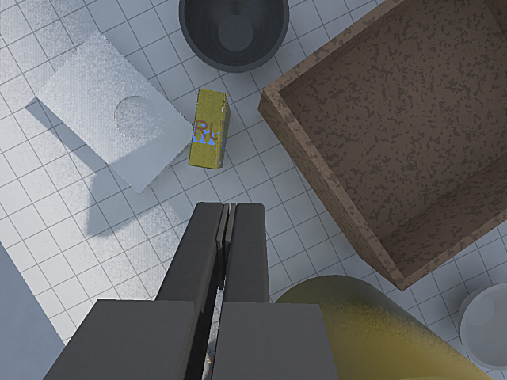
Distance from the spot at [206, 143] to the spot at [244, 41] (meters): 0.116 m
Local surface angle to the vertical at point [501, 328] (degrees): 44°
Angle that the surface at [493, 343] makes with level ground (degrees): 49°
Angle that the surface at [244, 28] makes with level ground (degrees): 0°
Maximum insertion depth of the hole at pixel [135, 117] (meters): 0.003 m
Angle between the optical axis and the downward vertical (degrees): 6°
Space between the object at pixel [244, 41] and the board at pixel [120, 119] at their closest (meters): 0.043 m
